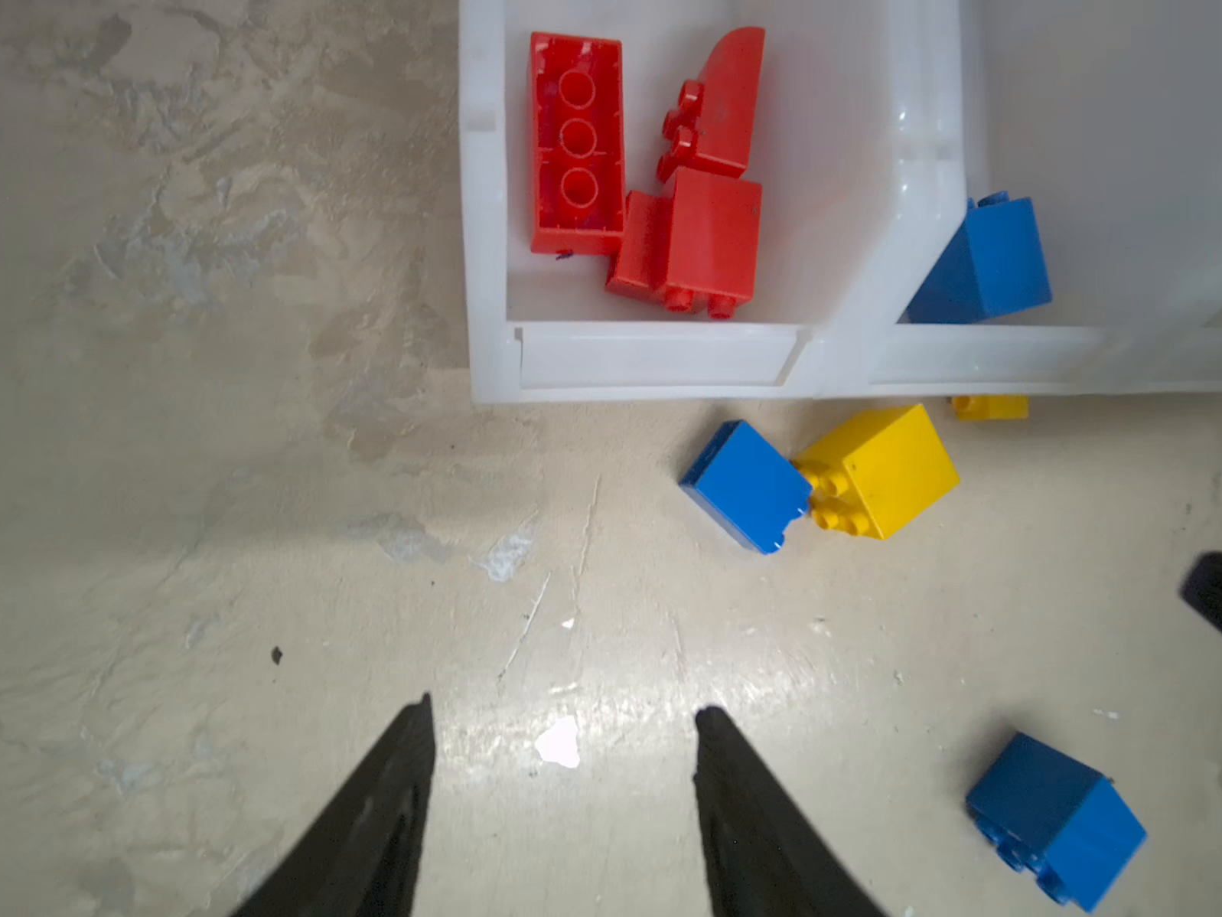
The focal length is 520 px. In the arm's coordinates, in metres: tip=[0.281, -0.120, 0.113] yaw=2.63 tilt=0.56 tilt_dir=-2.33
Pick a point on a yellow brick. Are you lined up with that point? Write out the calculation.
Yellow brick: pixel (880, 470)
Where the gripper would land: (520, 611)
Offset right in the picture ≈ 0.126 m
Offset up in the picture ≈ 0.049 m
Picture right, in the arm's axes = (cos(yaw), sin(yaw)) = (cos(2.63), sin(2.63)) = (-0.872, 0.490)
Picture up, in the arm's axes = (-sin(yaw), cos(yaw)) = (-0.490, -0.872)
Move = offset right × picture right + offset up × picture up = 0.126 × (-0.872, 0.490) + 0.049 × (-0.490, -0.872) = (-0.134, 0.019) m
Target = tip + move = (0.281, -0.120) + (-0.134, 0.019) = (0.147, -0.101) m
Distance to move = √((-0.134)² + 0.019²) = 0.135 m
Lined up (within 0.02 m)? 0.135 ≥ 0.02, so no
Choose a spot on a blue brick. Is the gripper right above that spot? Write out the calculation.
Blue brick: pixel (987, 279)
Where the gripper would land: (520, 611)
Offset right in the picture ≈ 0.169 m
Offset up in the picture ≈ 0.116 m
Picture right, in the arm's axes = (cos(yaw), sin(yaw)) = (cos(2.63), sin(2.63)) = (-0.872, 0.490)
Picture up, in the arm's axes = (-sin(yaw), cos(yaw)) = (-0.490, -0.872)
Move = offset right × picture right + offset up × picture up = 0.169 × (-0.872, 0.490) + 0.116 × (-0.490, -0.872) = (-0.204, -0.018) m
Target = tip + move = (0.281, -0.120) + (-0.204, -0.018) = (0.077, -0.138) m
Distance to move = √((-0.204)² + (-0.018)²) = 0.205 m
Lined up (within 0.02 m)? 0.205 ≥ 0.02, so no
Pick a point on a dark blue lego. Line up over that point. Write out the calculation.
Dark blue lego: pixel (1048, 808)
Where the gripper would land: (520, 611)
Offset right in the picture ≈ 0.205 m
Offset up in the picture ≈ -0.074 m
Picture right, in the arm's axes = (cos(yaw), sin(yaw)) = (cos(2.63), sin(2.63)) = (-0.872, 0.490)
Picture up, in the arm's axes = (-sin(yaw), cos(yaw)) = (-0.490, -0.872)
Move = offset right × picture right + offset up × picture up = 0.205 × (-0.872, 0.490) + (-0.074) × (-0.490, -0.872) = (-0.143, 0.165) m
Target = tip + move = (0.281, -0.120) + (-0.143, 0.165) = (0.138, 0.045) m
Distance to move = √((-0.143)² + 0.165²) = 0.218 m
Already lined up (within 0.02 m)? 0.218 ≥ 0.02, so no
